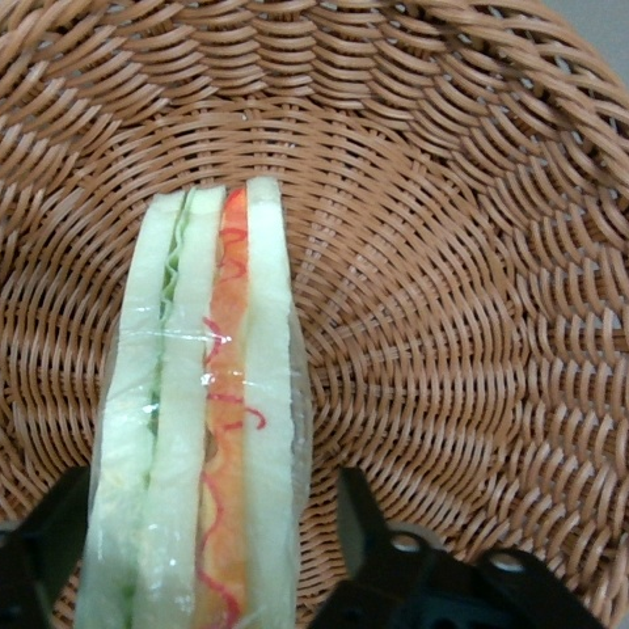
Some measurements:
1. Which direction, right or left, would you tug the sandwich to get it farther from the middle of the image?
Left
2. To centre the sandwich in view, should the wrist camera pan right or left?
Left
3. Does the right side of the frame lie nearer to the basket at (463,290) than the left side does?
Yes
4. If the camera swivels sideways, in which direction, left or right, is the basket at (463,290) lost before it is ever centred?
Left
